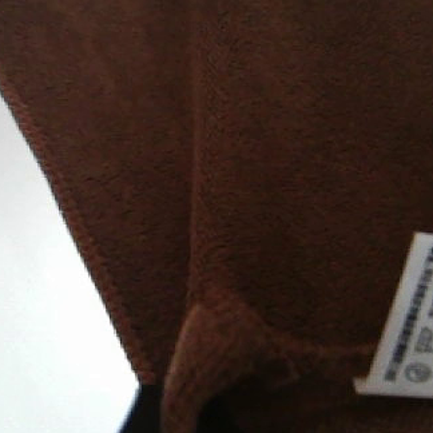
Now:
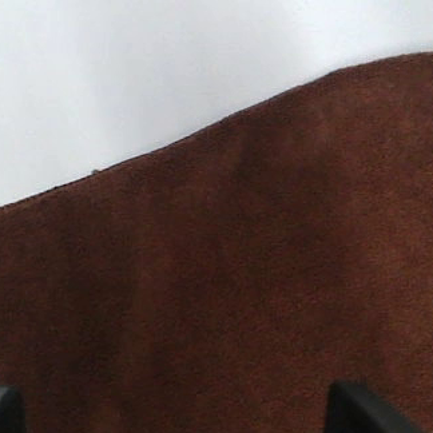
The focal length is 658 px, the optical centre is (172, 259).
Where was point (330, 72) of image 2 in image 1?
out of view
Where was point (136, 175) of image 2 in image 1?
out of view
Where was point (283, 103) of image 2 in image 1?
out of view
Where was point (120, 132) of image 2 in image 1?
out of view
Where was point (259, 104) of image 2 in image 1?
out of view
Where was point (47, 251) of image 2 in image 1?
out of view
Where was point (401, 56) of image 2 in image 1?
out of view
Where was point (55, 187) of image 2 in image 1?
out of view
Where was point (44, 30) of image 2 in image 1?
out of view
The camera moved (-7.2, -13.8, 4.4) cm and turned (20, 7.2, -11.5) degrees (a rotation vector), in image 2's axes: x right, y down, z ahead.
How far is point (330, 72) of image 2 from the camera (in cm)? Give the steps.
In image 1: out of view, so can't triangulate
Depth ≈ 28.7 cm
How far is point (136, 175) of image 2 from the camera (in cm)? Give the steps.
In image 1: out of view, so can't triangulate
Depth ≈ 27.8 cm
